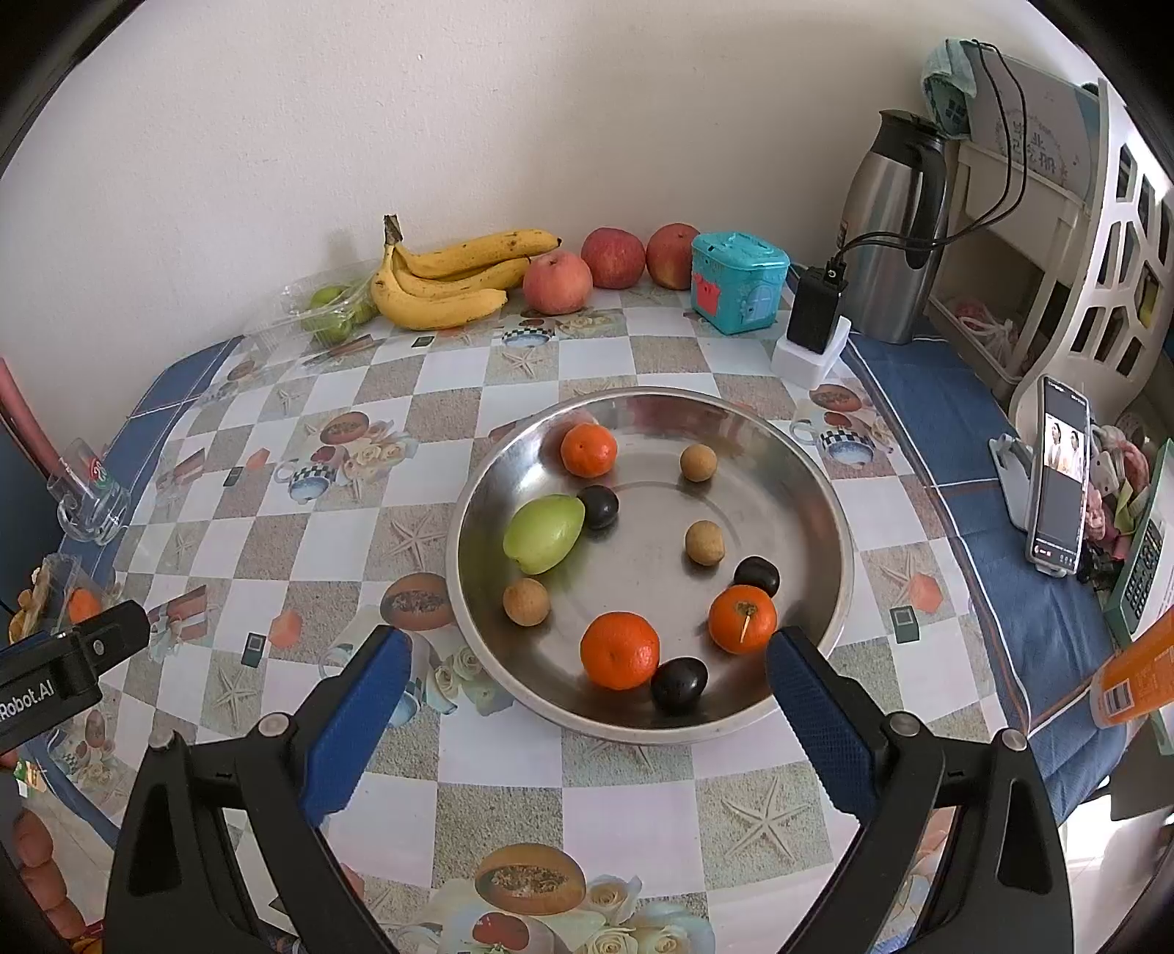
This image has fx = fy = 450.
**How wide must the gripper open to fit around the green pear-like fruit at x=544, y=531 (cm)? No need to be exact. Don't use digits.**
five centimetres

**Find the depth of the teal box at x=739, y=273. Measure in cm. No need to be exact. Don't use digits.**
thirty-five centimetres

